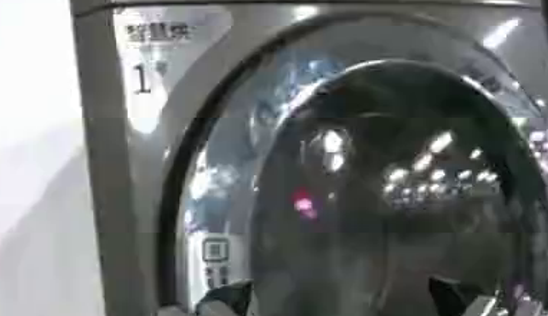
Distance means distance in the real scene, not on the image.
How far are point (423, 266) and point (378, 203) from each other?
10.7cm

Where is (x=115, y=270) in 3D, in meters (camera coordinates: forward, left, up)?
(0.510, 0.164, -0.119)

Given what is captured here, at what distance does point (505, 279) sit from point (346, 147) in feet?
0.960

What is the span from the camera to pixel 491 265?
2.057 feet

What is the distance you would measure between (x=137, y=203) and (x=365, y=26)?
340mm

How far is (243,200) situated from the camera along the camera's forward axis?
0.523 metres

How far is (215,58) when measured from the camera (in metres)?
0.551

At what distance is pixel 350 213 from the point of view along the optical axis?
60.6 centimetres

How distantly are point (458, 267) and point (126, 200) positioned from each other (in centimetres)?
43.4

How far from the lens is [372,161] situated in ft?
2.043

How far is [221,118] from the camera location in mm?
533

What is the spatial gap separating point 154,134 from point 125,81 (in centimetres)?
6.5

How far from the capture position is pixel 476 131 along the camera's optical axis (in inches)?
24.81

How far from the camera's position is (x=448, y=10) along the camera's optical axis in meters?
0.647

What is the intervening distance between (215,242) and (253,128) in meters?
0.131

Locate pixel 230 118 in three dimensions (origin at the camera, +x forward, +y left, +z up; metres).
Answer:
(0.535, 0.047, 0.043)

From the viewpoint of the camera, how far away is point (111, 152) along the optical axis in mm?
526

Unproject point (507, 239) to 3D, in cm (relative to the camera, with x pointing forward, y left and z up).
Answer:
(63.0, -32.8, -11.4)
